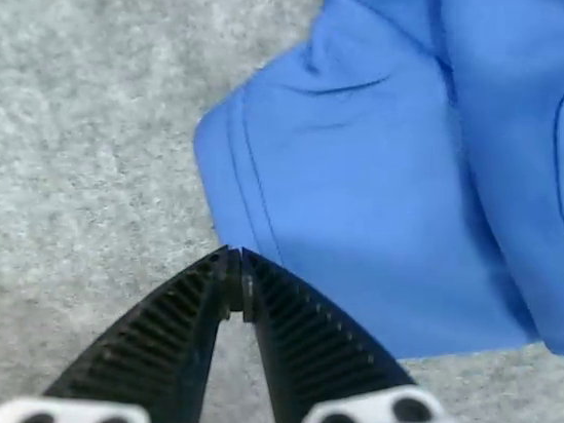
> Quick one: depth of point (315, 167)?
About 5.4 inches from the camera.
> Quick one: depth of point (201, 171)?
About 5.4 inches from the camera.
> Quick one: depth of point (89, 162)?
About 5.3 inches from the camera.
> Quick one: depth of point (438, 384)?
About 7.1 inches from the camera.
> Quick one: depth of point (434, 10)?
About 4.5 inches from the camera.
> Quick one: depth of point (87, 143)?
About 5.2 inches from the camera.
